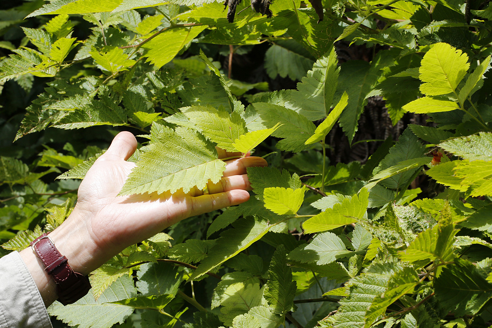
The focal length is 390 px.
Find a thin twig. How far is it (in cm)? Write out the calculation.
Position in the image: (175, 262)
Endpoints: (125, 266), (221, 278)
Apparent size = sqrt((221 - 125)^2 + (278 - 266)^2) = 97 px
Actual size ≈ 9.5 cm
Depth = focal length * actual size / apparent size = 390 * 9.5 / 97 = 38.2 cm
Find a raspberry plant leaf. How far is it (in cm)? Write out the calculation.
Position in the image: (175, 164)
Endpoints: (123, 186), (216, 152)
Apparent size = sqrt((216 - 123)^2 + (186 - 152)^2) = 99 px
Actual size ≈ 8.2 cm
Depth = focal length * actual size / apparent size = 390 * 8.2 / 99 = 32.3 cm
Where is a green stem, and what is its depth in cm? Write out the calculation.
Position in the image: (160, 32)
Endpoints: (119, 48), (201, 24)
Apparent size = sqrt((201 - 119)^2 + (48 - 24)^2) = 85 px
Actual size ≈ 9.2 cm
Depth = focal length * actual size / apparent size = 390 * 9.2 / 85 = 42.2 cm
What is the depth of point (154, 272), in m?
0.412
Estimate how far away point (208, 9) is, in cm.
36.1
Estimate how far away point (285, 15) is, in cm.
36.4
